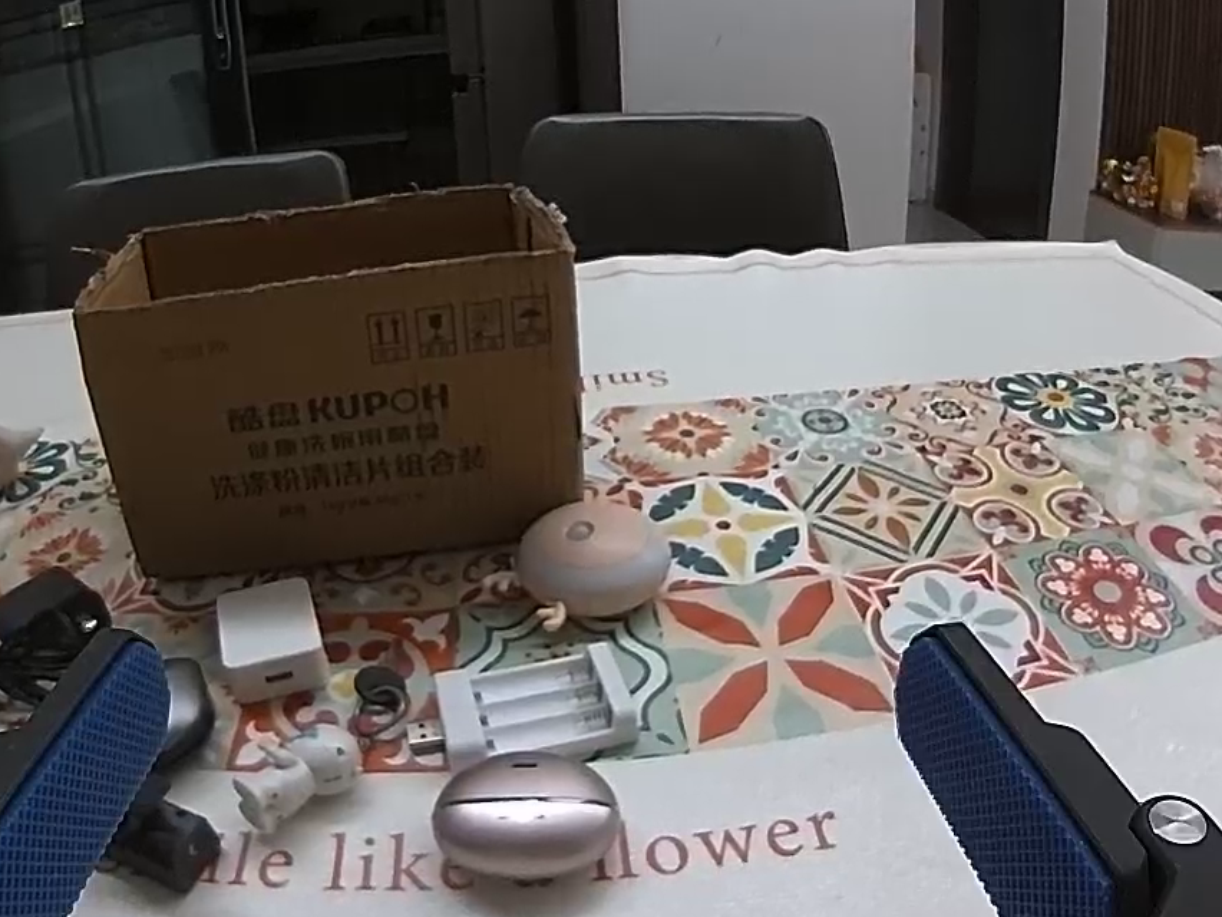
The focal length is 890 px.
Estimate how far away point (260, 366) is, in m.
0.377
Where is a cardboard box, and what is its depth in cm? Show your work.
Location: (311, 385)
Opposite edges: (93, 407), (577, 356)
Apparent span = sqrt((577 - 93)**2 + (407 - 356)**2) = 487 px
True span ~ 22.5 cm
Distance from the camera = focal length * true span / apparent span = 890 * 22.5 / 487 = 41.1 cm
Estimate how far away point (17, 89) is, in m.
1.591
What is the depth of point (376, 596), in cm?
41.2
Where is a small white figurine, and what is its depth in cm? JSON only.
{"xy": [319, 761], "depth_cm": 29.2}
